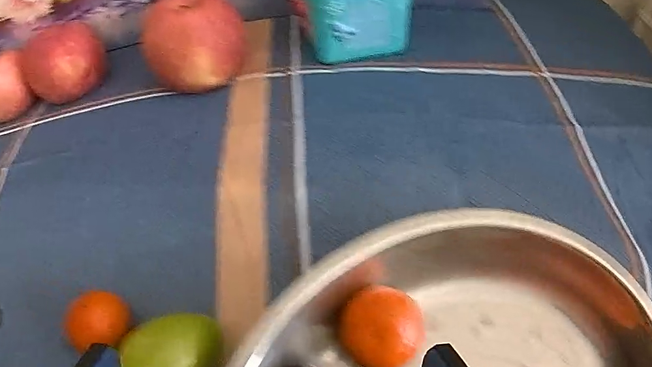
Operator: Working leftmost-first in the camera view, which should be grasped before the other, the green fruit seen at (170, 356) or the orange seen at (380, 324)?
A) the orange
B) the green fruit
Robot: B) the green fruit
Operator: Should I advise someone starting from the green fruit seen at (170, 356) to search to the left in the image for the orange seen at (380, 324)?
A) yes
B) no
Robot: B) no
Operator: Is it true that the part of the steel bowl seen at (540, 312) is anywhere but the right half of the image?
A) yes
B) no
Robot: B) no
